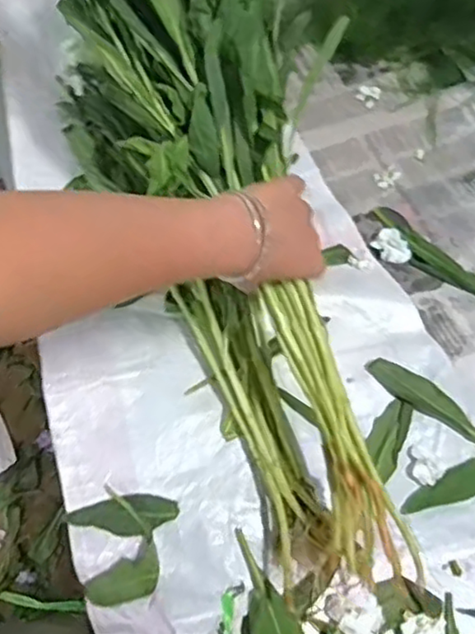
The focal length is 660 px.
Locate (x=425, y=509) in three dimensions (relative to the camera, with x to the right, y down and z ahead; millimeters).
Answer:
(173, 177, 641)

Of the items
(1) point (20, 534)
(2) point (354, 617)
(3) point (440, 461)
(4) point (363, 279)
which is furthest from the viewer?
(1) point (20, 534)

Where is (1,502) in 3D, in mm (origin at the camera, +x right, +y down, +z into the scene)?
(-503, 393, 1384)

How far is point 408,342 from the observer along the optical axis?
2.364ft

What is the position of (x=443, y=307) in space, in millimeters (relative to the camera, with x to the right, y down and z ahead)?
(221, -12, 735)

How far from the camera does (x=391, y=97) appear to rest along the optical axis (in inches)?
34.54

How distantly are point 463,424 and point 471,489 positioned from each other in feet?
0.204

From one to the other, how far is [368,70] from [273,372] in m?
0.467

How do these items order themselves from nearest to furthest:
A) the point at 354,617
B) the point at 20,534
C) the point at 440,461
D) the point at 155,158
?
the point at 155,158
the point at 354,617
the point at 440,461
the point at 20,534

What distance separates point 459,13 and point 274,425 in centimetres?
60.1

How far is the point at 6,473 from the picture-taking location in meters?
1.415

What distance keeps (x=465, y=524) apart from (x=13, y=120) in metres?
0.694

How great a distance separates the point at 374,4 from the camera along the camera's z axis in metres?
0.849

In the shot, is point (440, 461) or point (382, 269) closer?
point (440, 461)

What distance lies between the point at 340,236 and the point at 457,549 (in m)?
0.350

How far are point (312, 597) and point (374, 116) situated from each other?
583mm

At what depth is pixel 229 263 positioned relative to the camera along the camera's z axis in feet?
1.468

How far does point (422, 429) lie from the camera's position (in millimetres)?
684

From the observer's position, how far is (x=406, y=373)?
2.273 ft

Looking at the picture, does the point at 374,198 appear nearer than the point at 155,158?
No

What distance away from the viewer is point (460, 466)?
0.665m

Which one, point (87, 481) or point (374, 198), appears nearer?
point (87, 481)

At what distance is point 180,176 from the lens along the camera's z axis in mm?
529
